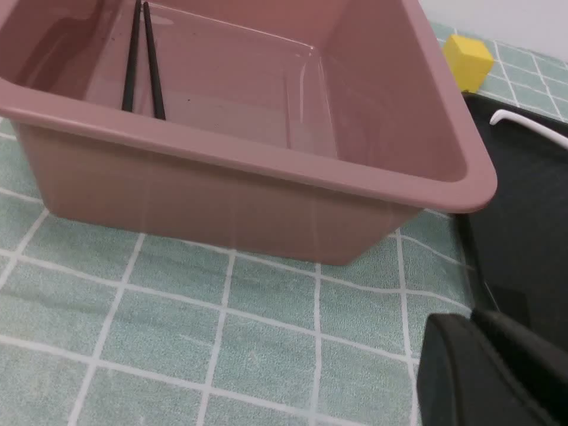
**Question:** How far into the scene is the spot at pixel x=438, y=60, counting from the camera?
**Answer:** 304 mm

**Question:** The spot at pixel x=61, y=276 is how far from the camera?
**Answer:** 234 mm

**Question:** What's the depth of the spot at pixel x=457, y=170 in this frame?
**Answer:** 244 mm

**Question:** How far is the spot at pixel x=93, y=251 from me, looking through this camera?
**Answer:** 249 mm

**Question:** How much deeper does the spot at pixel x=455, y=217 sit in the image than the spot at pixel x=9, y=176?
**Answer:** 89 mm

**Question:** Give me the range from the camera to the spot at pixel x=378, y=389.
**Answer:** 247 mm

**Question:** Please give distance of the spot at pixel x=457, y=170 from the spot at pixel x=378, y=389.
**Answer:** 106 mm

